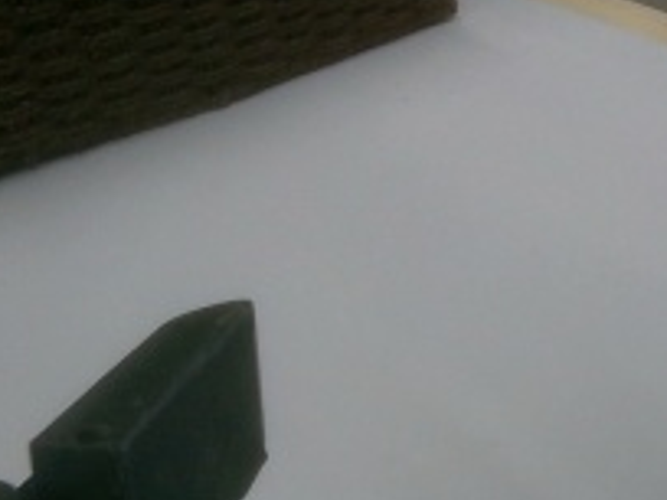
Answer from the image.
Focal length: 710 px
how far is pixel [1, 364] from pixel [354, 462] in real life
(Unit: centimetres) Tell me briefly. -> The straight-line distance between pixel [354, 462] and pixel [1, 364] is 13.9 centimeters.
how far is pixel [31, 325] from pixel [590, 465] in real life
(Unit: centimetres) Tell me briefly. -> The straight-line distance between pixel [590, 465] and pixel [31, 325] is 21.5 centimeters.
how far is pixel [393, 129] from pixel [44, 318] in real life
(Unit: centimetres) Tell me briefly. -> The straight-line distance between pixel [44, 318] and pixel [393, 129] is 19.1 centimeters.
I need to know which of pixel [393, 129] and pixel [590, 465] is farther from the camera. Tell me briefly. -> Looking at pixel [393, 129] and pixel [590, 465], the one further back is pixel [393, 129].
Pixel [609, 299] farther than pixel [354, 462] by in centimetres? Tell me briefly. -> Pixel [609, 299] sits deeper in the scene than pixel [354, 462], by 4.3 centimeters.
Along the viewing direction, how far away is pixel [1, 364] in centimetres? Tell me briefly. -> From the viewpoint of this photo, pixel [1, 364] is 27.9 centimeters away.
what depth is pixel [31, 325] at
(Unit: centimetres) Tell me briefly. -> Pixel [31, 325] lies at roughly 29.4 centimeters from the camera.
